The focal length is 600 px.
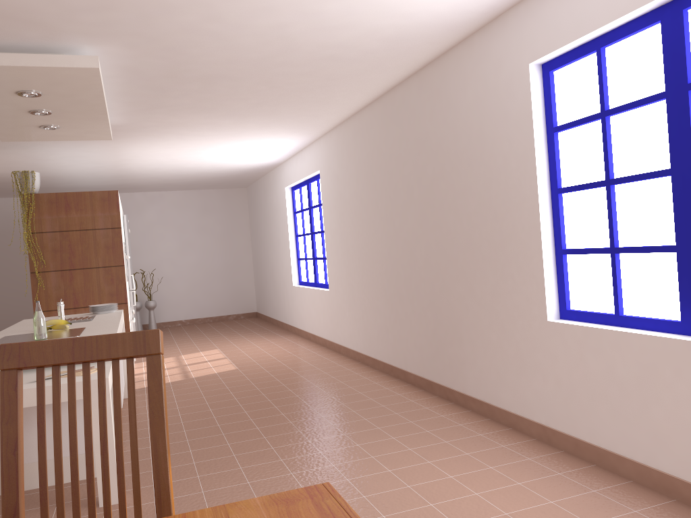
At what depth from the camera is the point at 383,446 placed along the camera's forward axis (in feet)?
11.7

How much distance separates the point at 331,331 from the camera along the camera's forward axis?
23.4 feet

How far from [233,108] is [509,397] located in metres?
3.33

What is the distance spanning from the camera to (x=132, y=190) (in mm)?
10517

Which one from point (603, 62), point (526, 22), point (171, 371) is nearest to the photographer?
point (603, 62)

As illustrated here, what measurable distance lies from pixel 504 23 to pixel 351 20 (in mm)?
898

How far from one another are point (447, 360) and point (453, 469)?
138cm

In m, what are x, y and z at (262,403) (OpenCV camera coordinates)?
(-0.67, 1.17, 4.84)

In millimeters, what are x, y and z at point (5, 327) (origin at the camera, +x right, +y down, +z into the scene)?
(-5762, 1159, 10129)

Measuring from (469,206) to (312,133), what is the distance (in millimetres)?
3055

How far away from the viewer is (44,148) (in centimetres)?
632

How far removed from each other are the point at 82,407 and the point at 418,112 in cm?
309

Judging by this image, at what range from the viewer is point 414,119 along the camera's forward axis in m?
4.66

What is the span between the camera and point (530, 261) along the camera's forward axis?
3.45 meters

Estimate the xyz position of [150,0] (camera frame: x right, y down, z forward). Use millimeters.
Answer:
(-959, -1275, 2948)

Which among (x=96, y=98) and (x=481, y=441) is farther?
(x=96, y=98)

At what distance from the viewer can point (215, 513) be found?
1103 mm

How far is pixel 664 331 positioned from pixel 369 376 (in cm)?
319

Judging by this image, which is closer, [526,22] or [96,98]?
[526,22]

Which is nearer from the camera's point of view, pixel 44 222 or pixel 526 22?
pixel 526 22

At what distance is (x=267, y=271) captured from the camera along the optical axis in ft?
33.8

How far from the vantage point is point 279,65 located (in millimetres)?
4124

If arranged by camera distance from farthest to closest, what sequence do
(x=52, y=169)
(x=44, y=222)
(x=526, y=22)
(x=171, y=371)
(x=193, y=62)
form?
(x=52, y=169) > (x=171, y=371) > (x=44, y=222) > (x=193, y=62) > (x=526, y=22)
